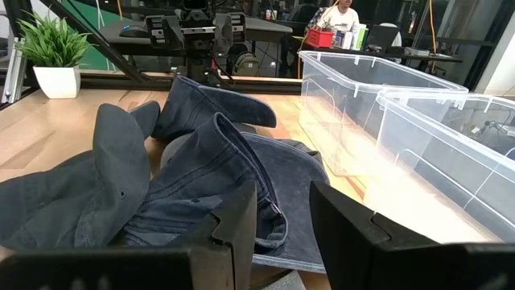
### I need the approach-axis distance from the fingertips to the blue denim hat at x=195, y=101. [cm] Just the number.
28.8

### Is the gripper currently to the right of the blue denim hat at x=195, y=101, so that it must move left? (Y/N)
Y

